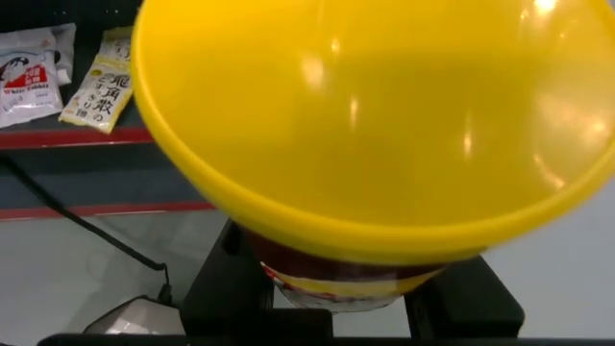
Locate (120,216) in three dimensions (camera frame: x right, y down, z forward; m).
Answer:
(-0.666, 0.156, 1.143)

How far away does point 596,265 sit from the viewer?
116.2 centimetres

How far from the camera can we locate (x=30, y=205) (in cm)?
106.0

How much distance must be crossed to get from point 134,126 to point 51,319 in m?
0.766

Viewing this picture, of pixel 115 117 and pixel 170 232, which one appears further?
pixel 170 232

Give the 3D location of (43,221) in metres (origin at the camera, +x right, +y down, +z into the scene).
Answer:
(-0.909, 0.167, 1.105)

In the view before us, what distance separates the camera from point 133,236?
112.4cm

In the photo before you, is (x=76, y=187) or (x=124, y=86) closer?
(x=124, y=86)

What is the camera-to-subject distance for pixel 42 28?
2.639ft

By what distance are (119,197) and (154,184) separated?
0.391 feet

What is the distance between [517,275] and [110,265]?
1.418 metres

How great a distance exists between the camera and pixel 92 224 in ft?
3.669

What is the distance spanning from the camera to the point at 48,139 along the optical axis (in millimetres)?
727

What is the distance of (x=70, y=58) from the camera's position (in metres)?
0.780

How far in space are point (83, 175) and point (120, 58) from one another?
539 millimetres

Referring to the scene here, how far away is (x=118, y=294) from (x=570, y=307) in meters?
1.518

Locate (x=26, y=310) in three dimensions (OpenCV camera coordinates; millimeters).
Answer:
(-890, 438, 1021)

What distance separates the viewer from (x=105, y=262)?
1070 mm

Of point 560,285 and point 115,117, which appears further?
point 560,285

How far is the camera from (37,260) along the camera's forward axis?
1067 mm

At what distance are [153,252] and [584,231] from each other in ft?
5.229
